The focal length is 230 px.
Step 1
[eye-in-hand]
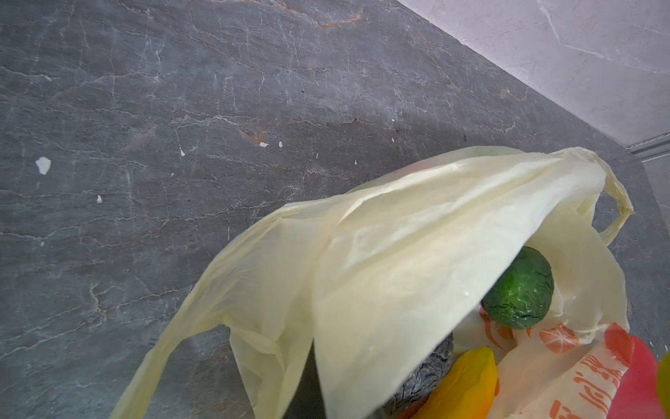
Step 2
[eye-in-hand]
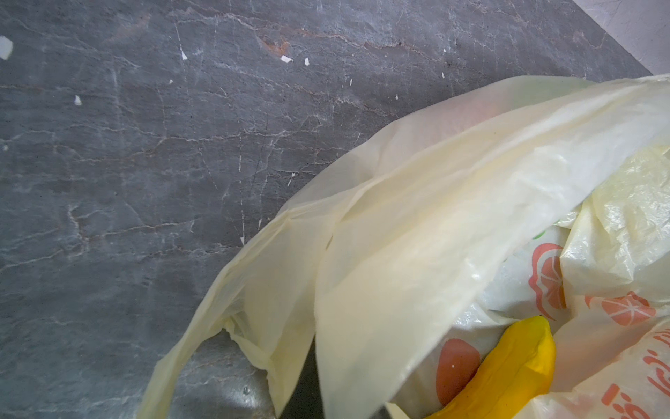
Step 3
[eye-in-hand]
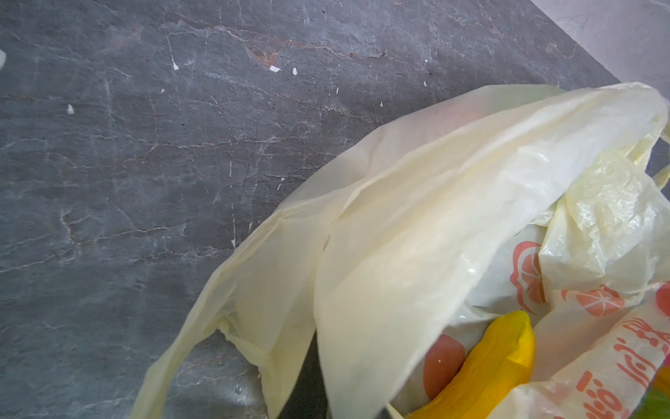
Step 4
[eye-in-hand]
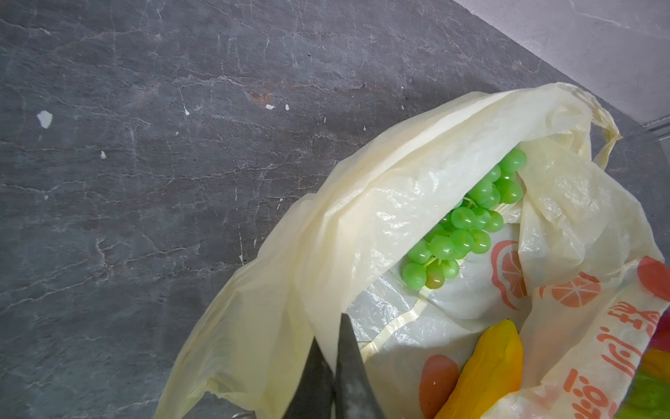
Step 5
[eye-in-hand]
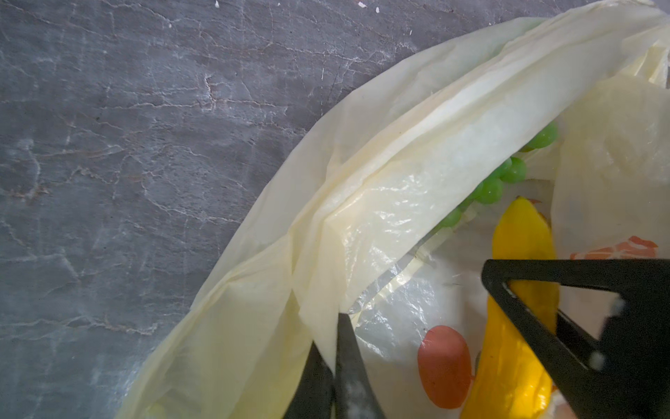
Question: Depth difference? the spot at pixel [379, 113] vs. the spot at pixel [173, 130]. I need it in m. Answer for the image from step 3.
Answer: 0.058

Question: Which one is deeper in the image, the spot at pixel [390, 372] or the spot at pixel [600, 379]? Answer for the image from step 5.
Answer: spot at pixel [390, 372]

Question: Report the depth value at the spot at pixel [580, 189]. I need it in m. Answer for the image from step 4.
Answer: 0.198

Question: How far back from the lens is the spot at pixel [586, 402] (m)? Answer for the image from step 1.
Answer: 0.159

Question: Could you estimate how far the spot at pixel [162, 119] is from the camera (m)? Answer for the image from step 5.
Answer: 0.132

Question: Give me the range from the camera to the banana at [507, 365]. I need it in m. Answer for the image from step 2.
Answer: 0.158

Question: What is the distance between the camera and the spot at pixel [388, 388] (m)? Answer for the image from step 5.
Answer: 0.145

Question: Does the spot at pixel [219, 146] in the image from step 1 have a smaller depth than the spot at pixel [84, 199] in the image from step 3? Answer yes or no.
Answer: no

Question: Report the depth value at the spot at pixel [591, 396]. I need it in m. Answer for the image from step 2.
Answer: 0.147

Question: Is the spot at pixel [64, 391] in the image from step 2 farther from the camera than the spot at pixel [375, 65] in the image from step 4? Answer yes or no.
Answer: no

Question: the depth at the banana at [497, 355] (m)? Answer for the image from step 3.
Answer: 0.166

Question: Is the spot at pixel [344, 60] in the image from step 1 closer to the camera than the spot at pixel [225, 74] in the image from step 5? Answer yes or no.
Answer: no

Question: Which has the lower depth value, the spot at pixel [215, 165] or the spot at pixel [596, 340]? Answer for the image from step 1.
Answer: spot at pixel [215, 165]

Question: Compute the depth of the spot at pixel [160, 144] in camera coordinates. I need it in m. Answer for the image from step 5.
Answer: 0.130

